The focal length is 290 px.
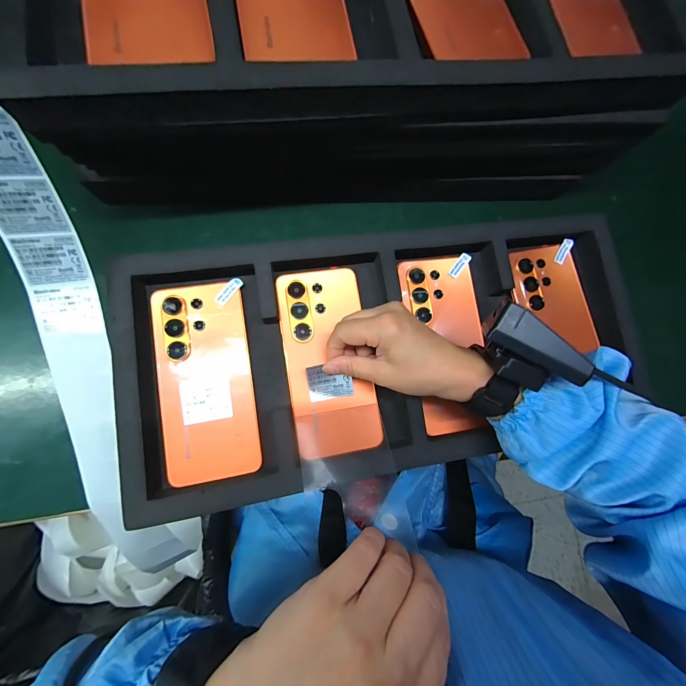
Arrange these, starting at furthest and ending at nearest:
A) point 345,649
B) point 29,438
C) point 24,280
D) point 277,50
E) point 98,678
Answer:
1. point 29,438
2. point 24,280
3. point 277,50
4. point 98,678
5. point 345,649

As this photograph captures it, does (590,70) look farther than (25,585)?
No

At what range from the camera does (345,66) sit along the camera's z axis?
18.9 cm

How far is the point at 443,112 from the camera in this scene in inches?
8.78

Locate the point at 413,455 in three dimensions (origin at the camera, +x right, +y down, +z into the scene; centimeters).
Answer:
(6.3, 10.0, 26.2)

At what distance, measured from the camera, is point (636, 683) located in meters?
0.150

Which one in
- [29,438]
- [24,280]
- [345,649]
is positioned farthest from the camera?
[29,438]

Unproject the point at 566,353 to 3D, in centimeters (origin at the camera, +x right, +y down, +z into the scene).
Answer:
(14.9, 0.7, 19.6)

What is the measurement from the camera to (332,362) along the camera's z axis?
0.252 m

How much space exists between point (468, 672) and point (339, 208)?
0.373 metres

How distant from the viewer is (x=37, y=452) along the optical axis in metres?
0.253

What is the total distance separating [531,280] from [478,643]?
0.304 meters

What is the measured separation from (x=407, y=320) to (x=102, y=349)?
24.5 centimetres

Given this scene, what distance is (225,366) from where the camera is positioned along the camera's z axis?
263mm

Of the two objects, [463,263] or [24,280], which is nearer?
[24,280]

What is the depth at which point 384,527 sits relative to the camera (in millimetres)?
347

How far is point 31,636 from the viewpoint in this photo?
1.277 ft

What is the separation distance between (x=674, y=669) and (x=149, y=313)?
1.315 ft

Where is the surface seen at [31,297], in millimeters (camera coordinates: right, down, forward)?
(-239, -35, 227)

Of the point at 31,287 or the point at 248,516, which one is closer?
the point at 31,287

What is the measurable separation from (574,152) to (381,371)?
0.276 metres

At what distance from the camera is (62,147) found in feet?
0.682

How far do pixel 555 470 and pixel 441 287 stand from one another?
18.0 cm
